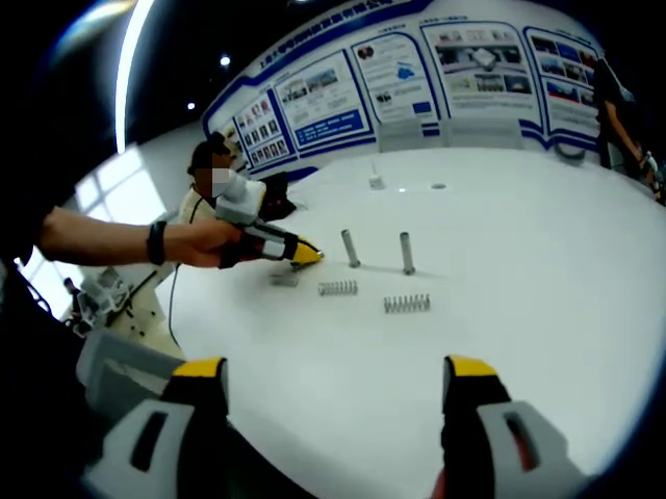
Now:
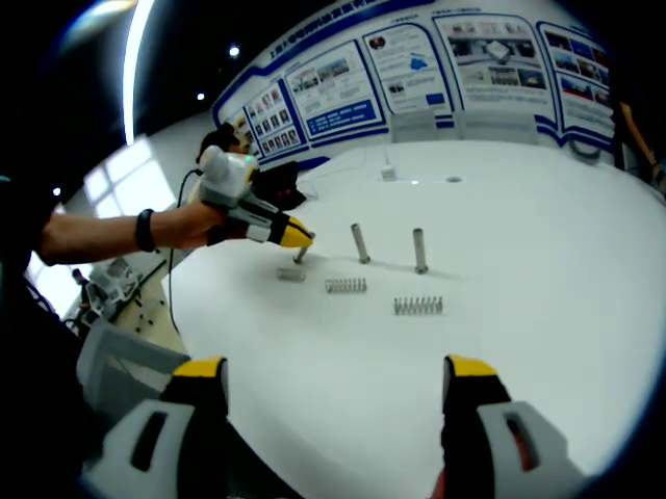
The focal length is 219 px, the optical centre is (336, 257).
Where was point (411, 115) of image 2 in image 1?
[398, 124]
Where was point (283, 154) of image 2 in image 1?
[272, 164]
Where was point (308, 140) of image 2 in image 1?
[296, 151]
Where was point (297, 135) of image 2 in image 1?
[285, 145]
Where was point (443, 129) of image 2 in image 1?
[430, 137]
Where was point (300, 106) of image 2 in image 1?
[288, 116]
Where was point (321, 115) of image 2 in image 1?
[309, 126]
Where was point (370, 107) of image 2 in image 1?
[358, 117]
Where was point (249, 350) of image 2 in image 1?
[246, 352]
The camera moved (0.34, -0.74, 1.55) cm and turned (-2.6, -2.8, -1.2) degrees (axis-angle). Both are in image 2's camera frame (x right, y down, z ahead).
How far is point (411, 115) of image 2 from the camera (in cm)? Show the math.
Match in image 1: (398, 124)
Lens distortion: too large to triangulate
Depth by eye ≈ 160.6 cm
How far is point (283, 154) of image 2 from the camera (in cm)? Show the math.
Match in image 1: (272, 164)
Lens distortion: too large to triangulate
Depth by eye ≈ 308.4 cm
